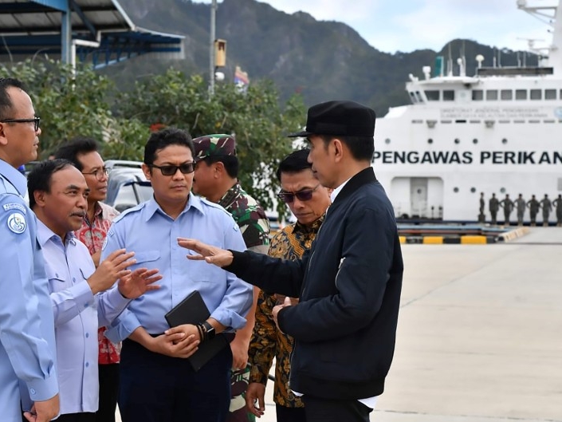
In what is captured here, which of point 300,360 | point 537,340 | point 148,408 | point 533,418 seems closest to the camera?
point 300,360

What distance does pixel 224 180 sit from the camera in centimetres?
477

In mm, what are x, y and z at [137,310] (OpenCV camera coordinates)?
(-586, 407, 4033)

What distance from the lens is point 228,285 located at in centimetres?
418

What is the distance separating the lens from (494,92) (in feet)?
141

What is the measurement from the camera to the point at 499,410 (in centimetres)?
700

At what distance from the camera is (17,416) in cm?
305

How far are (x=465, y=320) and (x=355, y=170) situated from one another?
28.1 ft

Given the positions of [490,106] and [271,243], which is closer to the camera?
[271,243]

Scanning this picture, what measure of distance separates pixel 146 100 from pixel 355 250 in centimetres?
1935

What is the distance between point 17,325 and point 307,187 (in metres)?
1.71

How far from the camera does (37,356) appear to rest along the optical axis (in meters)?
2.96

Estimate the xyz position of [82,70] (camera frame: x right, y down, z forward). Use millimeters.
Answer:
(-3877, -2741, 19280)

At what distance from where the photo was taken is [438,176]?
4300 centimetres

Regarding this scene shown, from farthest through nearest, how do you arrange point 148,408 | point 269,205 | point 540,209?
point 540,209 > point 269,205 > point 148,408

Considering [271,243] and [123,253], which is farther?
[271,243]

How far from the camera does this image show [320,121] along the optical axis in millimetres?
3350

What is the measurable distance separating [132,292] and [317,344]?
0.89 metres

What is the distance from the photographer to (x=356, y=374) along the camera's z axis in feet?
10.5

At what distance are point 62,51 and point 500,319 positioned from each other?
692 inches

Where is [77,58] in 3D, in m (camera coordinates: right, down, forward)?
(-6.62, -4.96, 32.13)

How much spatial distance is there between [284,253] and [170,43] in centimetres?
3186
